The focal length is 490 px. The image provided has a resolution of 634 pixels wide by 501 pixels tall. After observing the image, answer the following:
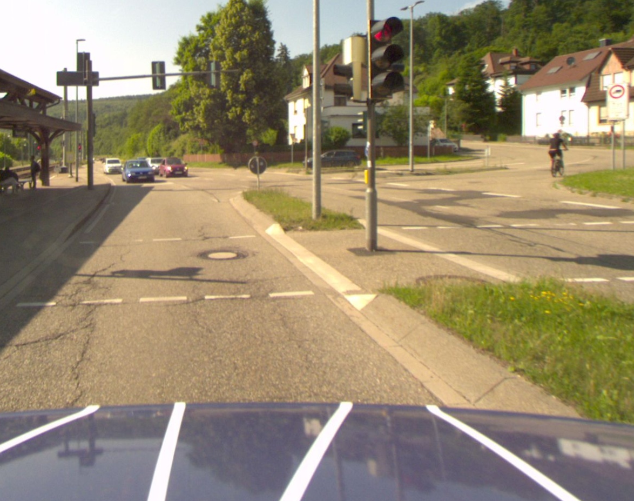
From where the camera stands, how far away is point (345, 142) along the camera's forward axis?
44824mm

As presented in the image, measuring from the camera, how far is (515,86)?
272ft

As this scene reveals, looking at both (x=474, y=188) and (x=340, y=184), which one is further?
(x=340, y=184)

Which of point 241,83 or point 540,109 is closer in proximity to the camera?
point 241,83

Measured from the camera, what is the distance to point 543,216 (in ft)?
44.7

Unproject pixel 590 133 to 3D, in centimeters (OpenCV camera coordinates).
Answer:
(2682, -1261, 5885)

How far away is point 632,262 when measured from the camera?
8910mm

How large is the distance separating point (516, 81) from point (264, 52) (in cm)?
5112

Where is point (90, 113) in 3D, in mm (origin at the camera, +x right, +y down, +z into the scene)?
(-10370, -6104, 20417)

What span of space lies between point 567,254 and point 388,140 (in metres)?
43.0

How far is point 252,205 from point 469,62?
7117 centimetres

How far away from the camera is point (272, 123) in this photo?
1852 inches

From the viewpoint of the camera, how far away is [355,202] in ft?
55.8

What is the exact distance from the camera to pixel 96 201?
1600cm

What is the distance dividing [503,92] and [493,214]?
7920 cm

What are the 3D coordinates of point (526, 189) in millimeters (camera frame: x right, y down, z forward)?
(7534, -2485, 21560)

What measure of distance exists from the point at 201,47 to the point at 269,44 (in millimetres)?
7343

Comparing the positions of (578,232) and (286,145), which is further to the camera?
(286,145)

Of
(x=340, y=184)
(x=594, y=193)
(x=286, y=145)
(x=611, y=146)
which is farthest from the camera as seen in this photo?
(x=611, y=146)

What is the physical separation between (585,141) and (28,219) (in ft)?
187

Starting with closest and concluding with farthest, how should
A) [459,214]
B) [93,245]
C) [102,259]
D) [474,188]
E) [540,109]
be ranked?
[102,259] < [93,245] < [459,214] < [474,188] < [540,109]

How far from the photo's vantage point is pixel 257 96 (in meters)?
46.4

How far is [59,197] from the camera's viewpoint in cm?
1810
